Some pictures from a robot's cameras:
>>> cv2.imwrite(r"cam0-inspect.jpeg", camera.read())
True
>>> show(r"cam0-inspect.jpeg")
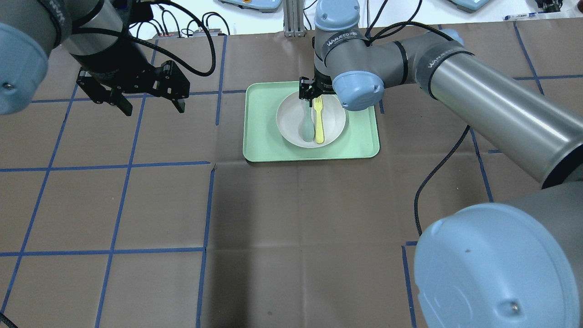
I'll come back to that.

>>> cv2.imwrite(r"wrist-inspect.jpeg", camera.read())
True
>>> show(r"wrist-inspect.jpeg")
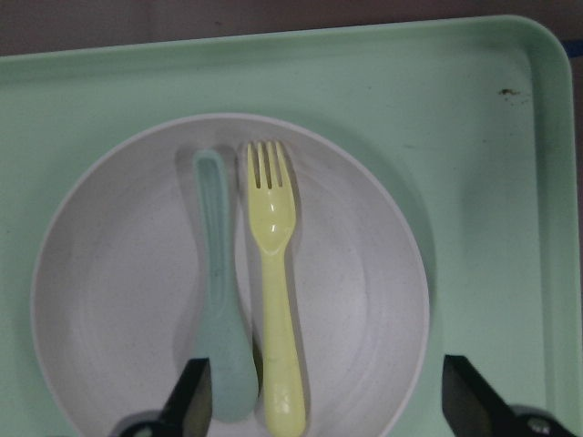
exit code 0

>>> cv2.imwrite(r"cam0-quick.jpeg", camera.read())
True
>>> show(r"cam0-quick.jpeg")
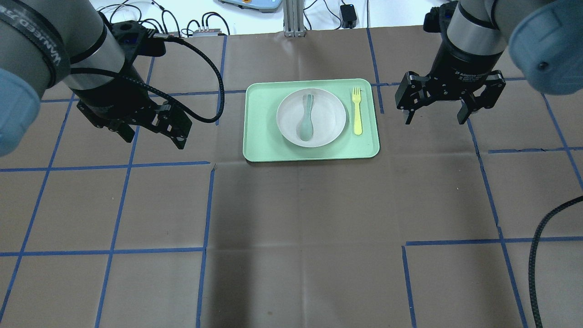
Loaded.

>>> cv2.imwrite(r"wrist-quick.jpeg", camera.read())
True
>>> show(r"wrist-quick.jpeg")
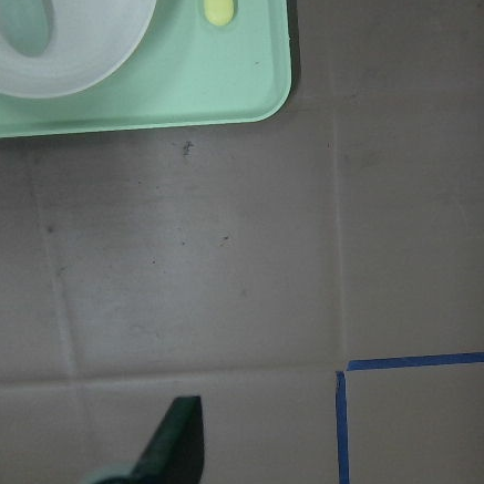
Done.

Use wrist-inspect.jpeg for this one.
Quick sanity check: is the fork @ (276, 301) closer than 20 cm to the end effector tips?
yes
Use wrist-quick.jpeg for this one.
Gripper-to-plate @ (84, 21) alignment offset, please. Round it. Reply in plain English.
19 cm left and 19 cm up to line up with the plate @ (84, 21).
